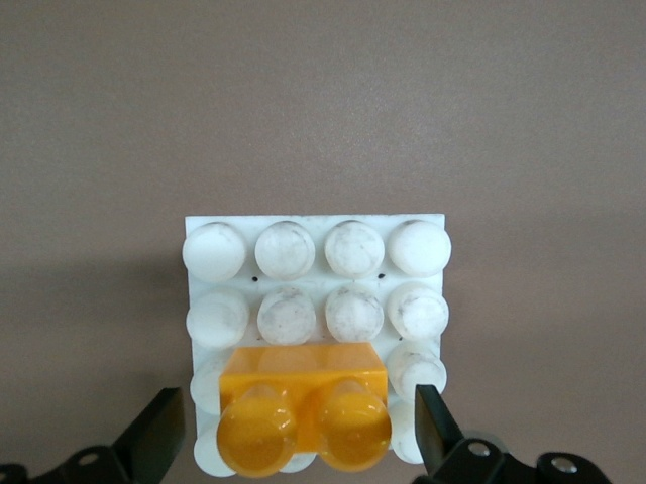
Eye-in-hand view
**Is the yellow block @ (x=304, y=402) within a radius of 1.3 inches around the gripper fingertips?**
yep

